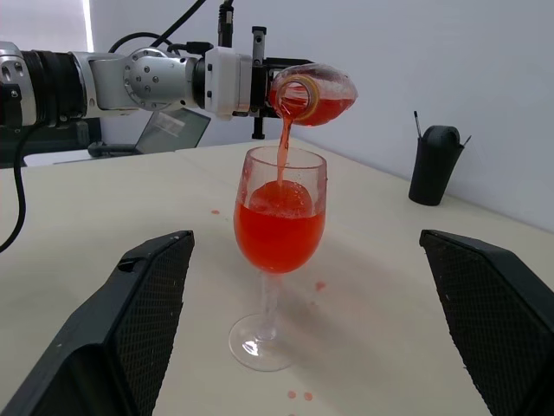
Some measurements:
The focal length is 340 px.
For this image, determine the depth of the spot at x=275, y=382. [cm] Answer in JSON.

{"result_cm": 27.5}

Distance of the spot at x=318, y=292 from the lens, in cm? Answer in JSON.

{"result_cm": 38.2}

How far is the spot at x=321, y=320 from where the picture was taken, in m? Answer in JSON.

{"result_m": 0.344}

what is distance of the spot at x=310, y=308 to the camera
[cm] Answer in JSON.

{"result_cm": 35.7}

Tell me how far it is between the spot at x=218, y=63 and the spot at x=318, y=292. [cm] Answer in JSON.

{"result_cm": 25.6}

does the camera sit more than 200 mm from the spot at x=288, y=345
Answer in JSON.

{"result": true}

